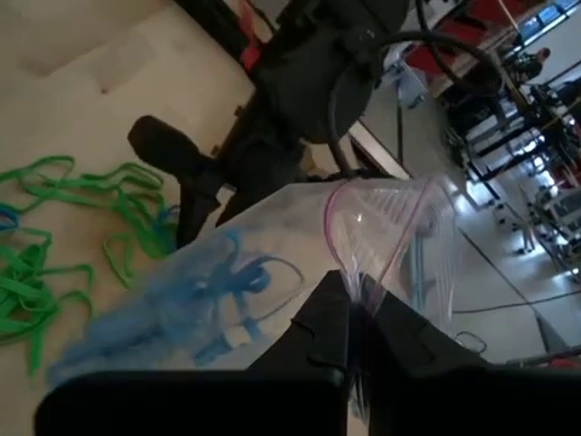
nearest to cam (the point at x=53, y=69|the point at x=495, y=127) = The point at x=53, y=69
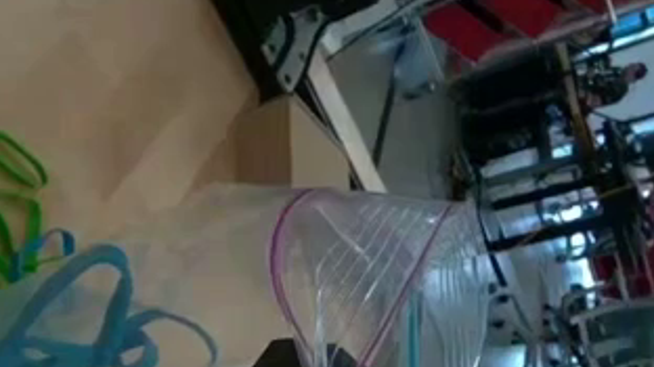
nearest to cam (the point at x=124, y=114|the point at x=548, y=340) = The point at x=124, y=114
